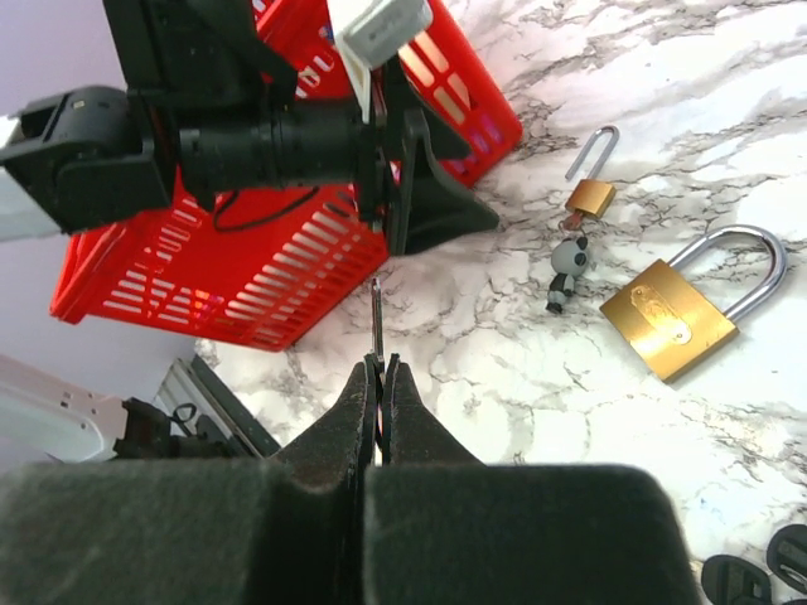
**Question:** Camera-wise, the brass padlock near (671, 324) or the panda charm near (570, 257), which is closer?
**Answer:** The brass padlock

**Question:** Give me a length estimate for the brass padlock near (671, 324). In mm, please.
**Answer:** 100mm

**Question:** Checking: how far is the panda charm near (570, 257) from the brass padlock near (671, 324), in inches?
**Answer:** 3.4in

